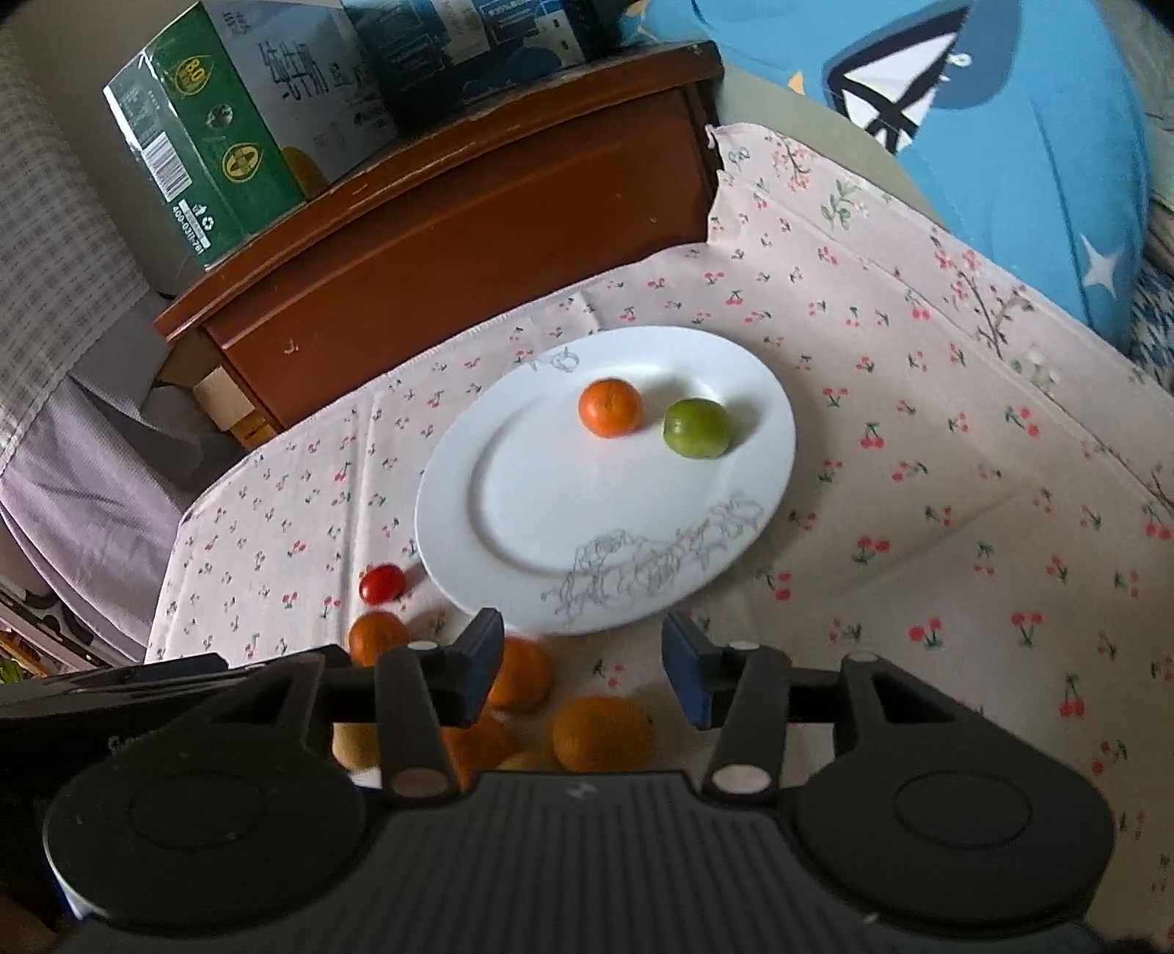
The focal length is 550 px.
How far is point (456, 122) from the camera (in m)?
0.31
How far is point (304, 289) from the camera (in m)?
0.37
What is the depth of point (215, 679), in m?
0.13
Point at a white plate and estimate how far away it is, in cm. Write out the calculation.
Location: (513, 505)
Opposite edges: (429, 576), (781, 385)
Apparent span = sqrt((781 - 429)^2 + (576 - 385)^2) = 400 px
Real span: about 20.0 cm
Distance = focal length * real span / apparent span = 550 * 20.0 / 400 = 27.5 cm
